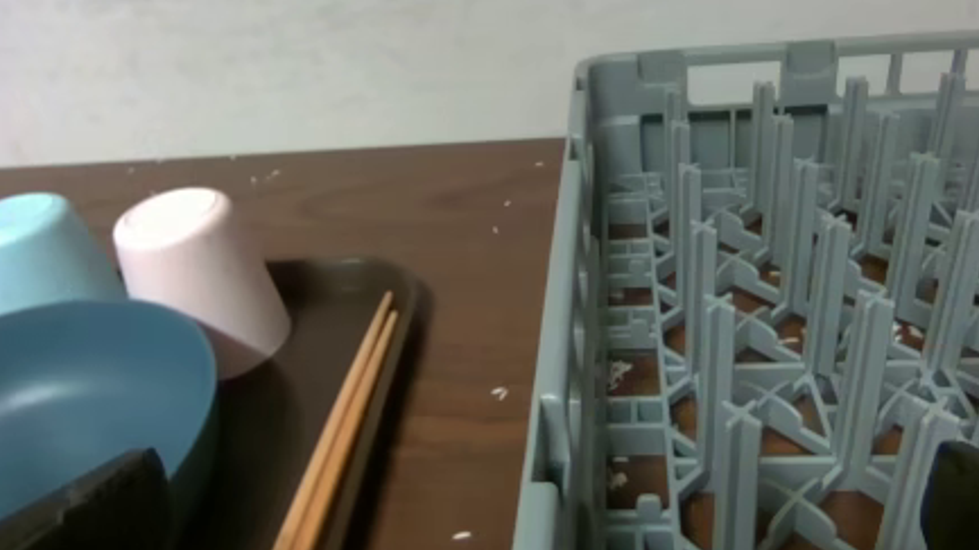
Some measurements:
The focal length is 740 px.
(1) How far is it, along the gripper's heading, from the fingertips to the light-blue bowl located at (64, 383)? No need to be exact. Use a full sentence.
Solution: The forward distance from the fingertips along the approach axis to the light-blue bowl located at (64, 383) is 225 millimetres.
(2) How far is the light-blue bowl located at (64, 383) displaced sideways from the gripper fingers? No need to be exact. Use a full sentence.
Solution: For the fingers to line up with the light-blue bowl located at (64, 383), the hand should shift 243 millimetres to the left.
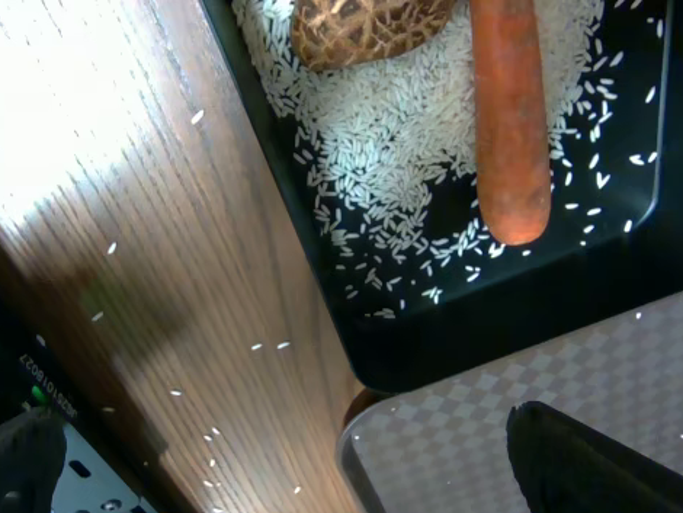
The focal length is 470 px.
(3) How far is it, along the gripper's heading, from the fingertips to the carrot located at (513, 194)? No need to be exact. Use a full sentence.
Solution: The forward distance from the fingertips along the approach axis to the carrot is 115 millimetres.
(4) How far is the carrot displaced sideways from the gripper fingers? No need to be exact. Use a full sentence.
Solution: For the fingers to line up with the carrot, the hand should shift 94 millimetres to the right.
